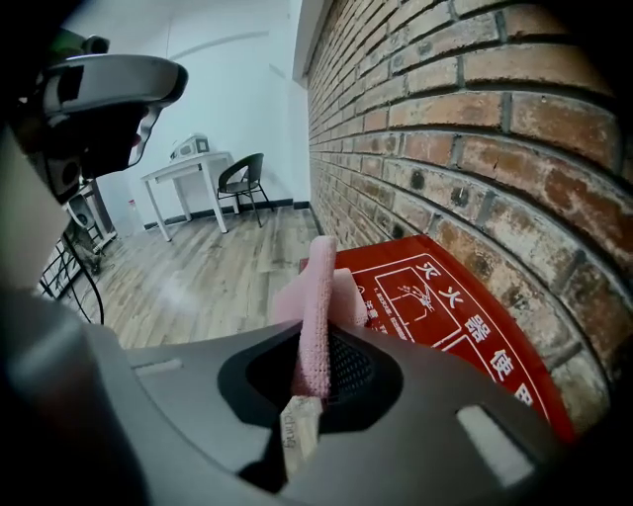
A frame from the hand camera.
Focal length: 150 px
**Question:** In this image, is the white table at 189,163 over 2200 mm away from the camera? (yes/no)
**Answer:** No.

**Question:** What distance separates the dark chair at 242,179 from the camera? [mm]
**Answer:** 1548

**Question:** If I'm looking through this camera, how far away is the point at 420,215? [mm]
**Answer:** 226

**Question:** is the point at 297,228 further away than 800 mm from cam
(yes/no)
**Answer:** Yes.

**Question:** From the camera's point of view, is the point at 278,136 more than 2000 mm away? (yes/no)
**Answer:** No.

**Question:** Camera-to-point at 365,228 range? [mm]
**Answer:** 451

**Question:** Could you estimate how far the point at 186,307 is from the camera? [mm]
**Answer:** 665

**Question:** Which of the point at 224,126 and the point at 193,181 is the camera farther from?
**Answer:** point at 193,181

